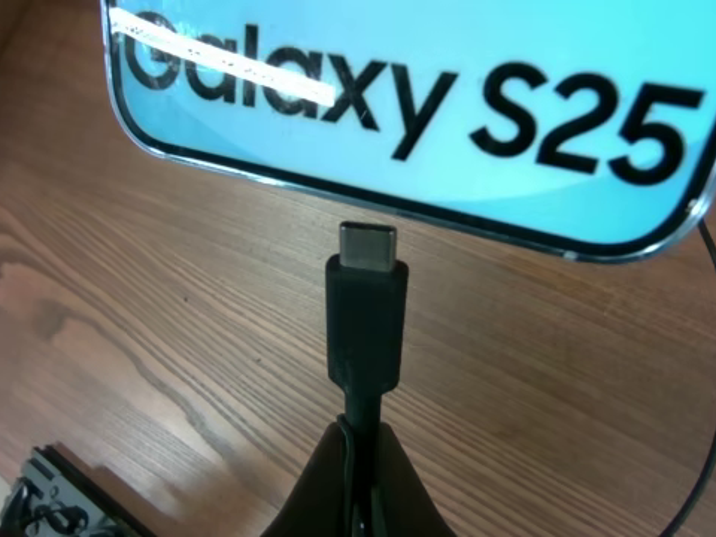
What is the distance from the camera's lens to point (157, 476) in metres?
0.453

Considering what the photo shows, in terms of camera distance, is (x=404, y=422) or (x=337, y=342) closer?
(x=337, y=342)

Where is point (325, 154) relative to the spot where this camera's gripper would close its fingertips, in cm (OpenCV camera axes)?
(-0.4, -4.8, -3.9)

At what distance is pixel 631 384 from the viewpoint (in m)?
0.349

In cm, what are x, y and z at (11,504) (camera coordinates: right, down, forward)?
(-33.1, 22.6, 46.1)

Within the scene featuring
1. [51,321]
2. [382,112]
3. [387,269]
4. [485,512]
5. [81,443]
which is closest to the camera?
[382,112]

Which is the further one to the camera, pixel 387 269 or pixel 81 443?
pixel 81 443

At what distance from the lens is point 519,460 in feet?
1.183

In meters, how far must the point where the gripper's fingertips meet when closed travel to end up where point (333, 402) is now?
0.331

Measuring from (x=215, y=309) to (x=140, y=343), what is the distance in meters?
0.091

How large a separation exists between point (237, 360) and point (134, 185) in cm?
24.1

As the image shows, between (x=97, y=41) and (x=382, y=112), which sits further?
(x=97, y=41)

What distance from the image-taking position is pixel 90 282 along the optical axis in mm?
528

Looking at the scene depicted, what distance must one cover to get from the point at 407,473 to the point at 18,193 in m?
0.691

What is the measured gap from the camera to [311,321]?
43.7 centimetres

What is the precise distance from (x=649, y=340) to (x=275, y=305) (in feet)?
1.012

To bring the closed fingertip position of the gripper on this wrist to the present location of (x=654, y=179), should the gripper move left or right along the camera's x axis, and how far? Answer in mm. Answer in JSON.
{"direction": "right", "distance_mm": 28}

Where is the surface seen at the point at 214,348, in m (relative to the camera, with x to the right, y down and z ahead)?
(-0.137, 0.076, 0.463)

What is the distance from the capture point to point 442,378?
1.283ft

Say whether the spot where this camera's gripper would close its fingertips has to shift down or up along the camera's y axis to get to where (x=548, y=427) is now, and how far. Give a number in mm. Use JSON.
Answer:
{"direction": "down", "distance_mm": 84}

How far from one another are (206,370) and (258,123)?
439mm

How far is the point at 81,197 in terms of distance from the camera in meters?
0.562

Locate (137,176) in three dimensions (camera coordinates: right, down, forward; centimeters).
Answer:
(-24.6, -10.3, 54.1)

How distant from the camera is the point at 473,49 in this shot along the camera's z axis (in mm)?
47

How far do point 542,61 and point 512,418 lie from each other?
364 mm

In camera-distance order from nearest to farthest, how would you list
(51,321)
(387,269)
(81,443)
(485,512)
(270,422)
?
(387,269) < (485,512) < (270,422) < (81,443) < (51,321)

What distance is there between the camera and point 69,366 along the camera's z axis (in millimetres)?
513
